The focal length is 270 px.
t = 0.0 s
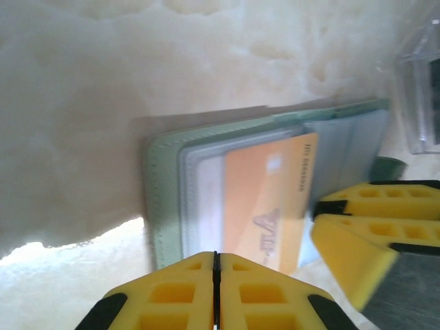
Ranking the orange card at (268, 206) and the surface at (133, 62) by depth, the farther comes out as the orange card at (268, 206).
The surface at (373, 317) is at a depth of 114 millimeters.
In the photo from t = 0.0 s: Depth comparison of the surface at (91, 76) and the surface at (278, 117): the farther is the surface at (278, 117).
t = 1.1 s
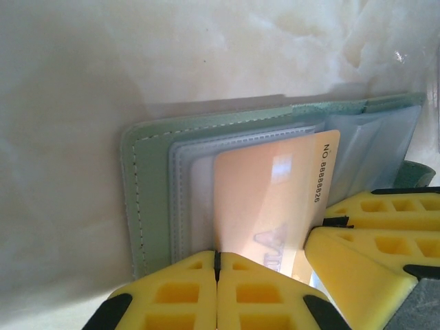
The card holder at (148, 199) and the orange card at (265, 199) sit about 40 millimeters from each other.
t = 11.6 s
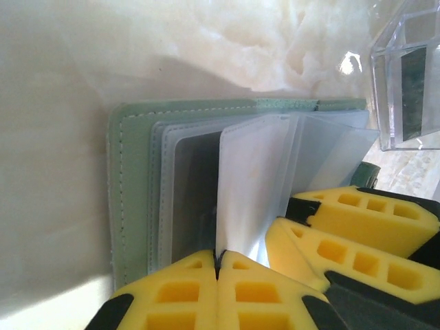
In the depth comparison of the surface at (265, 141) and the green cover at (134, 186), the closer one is the green cover at (134, 186).
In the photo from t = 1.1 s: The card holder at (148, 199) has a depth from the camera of 76 millimeters.
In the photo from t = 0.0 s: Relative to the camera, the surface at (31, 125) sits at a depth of 73 millimeters.
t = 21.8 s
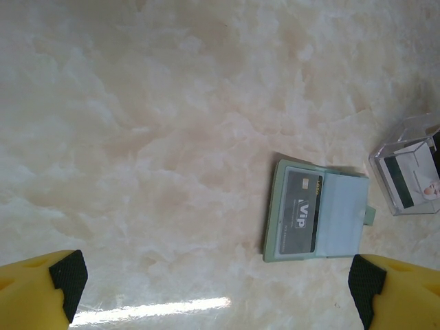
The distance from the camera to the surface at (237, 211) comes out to 260 millimeters.
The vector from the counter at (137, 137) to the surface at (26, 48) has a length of 92 millimeters.
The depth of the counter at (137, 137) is 213 millimeters.
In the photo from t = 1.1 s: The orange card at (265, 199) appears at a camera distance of 94 millimeters.
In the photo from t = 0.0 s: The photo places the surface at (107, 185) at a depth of 91 millimeters.
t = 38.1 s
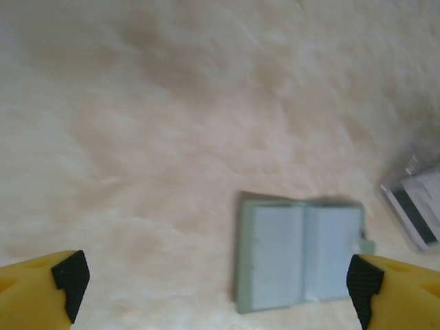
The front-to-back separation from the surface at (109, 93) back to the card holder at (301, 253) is 42 millimeters.
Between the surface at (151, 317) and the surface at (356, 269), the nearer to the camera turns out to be the surface at (356, 269).
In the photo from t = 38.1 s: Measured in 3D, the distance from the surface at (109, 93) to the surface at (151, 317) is 194 millimeters.
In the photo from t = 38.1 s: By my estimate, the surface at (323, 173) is 297 millimeters from the camera.
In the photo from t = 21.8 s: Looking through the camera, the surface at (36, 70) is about 180 millimeters away.
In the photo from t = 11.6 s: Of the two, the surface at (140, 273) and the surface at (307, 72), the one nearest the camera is the surface at (140, 273).
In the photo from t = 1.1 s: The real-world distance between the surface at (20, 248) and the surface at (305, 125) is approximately 92 millimeters.
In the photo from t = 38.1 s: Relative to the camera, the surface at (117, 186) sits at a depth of 226 millimeters.
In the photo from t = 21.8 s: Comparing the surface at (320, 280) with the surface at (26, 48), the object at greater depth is the surface at (320, 280).
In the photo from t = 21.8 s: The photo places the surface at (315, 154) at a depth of 305 millimeters.
